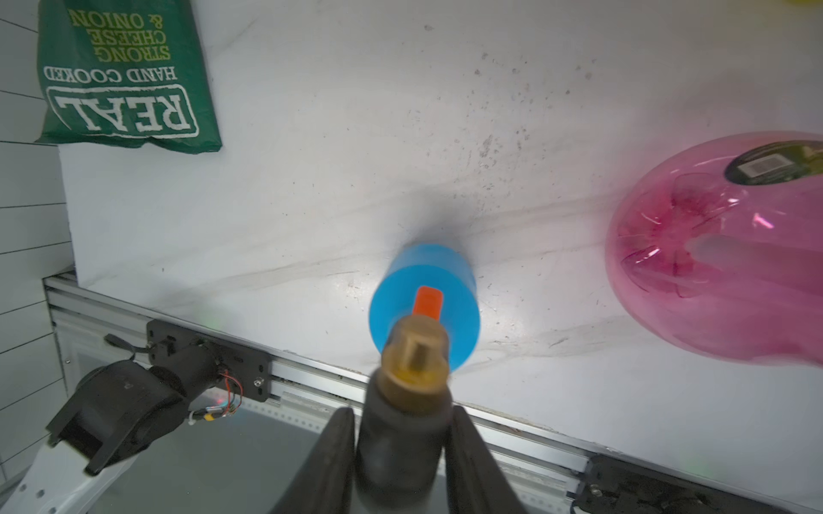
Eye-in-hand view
Input: Which horizontal and vertical shift centers the end effector on the green crisp bag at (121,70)? In centimeters, please. No need to be exact. Answer in JSON. Use signs: + is right and down.
Output: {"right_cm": -29, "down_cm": -12}
Input: 50 cm forward along the gripper axis — would that still leave it short of the green crisp bag? Answer in JSON.
Output: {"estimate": false}
